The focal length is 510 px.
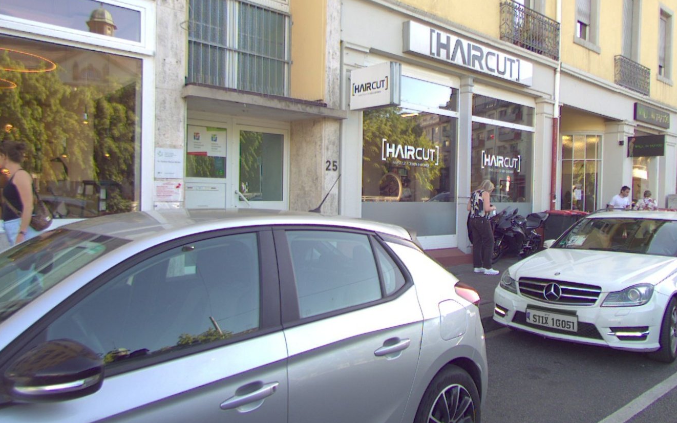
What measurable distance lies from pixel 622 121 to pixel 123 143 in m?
14.0

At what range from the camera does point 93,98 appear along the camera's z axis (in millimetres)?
8366

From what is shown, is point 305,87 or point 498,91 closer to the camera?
point 305,87

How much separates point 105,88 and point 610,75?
12867 mm

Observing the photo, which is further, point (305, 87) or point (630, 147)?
point (630, 147)

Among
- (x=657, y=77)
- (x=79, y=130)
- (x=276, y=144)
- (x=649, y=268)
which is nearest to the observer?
(x=649, y=268)

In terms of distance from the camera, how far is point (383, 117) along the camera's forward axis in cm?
1560

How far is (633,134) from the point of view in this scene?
15003 millimetres

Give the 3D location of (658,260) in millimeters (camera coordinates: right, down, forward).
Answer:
(3251, 480, 5104)

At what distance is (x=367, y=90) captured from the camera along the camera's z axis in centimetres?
767

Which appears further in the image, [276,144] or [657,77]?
[657,77]

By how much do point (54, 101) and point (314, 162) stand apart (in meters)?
6.27

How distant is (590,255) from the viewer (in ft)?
17.8

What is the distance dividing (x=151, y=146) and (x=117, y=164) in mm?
1644

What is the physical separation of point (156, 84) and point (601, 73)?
1185 centimetres

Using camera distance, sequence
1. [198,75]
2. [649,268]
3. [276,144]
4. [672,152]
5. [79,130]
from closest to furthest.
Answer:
[649,268], [198,75], [276,144], [79,130], [672,152]

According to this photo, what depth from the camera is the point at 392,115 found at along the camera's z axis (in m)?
15.8

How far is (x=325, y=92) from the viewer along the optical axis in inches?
302

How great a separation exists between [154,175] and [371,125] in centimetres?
997

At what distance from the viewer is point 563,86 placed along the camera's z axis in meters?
12.3

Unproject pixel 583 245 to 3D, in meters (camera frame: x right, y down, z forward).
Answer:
(3.00, 0.40, 6.18)

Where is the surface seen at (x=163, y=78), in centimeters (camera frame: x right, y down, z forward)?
(-208, -153, 607)

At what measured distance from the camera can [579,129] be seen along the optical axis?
15139 mm
